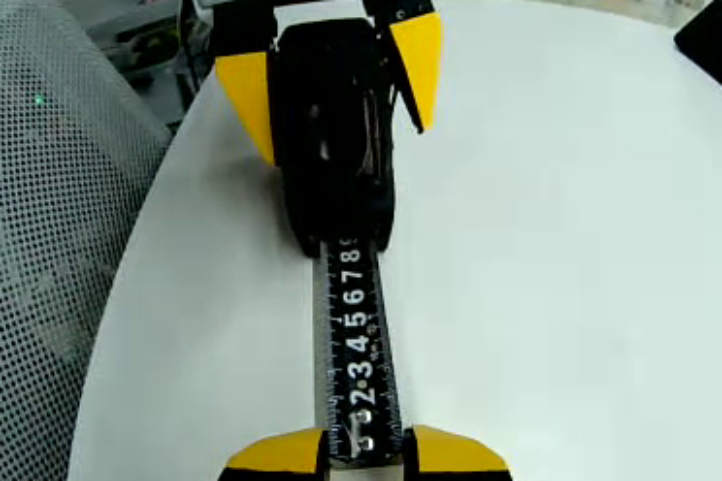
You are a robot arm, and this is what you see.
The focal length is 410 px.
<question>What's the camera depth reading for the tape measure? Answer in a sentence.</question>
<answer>It's 139 mm away.</answer>
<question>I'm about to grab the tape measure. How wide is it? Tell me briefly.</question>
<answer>24 mm wide.</answer>
